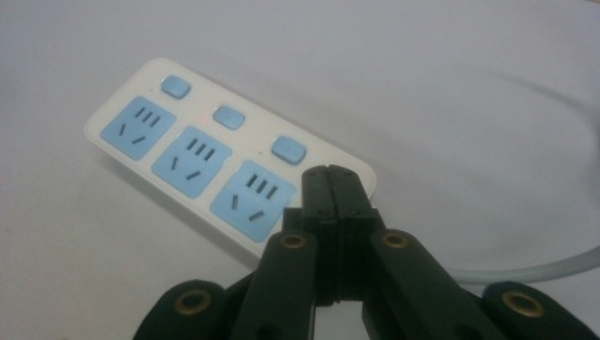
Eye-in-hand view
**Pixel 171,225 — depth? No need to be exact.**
7 inches

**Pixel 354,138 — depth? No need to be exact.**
8 inches

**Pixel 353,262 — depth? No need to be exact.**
3 inches

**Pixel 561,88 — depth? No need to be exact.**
8 inches

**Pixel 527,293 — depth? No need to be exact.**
2 inches

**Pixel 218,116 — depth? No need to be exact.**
7 inches

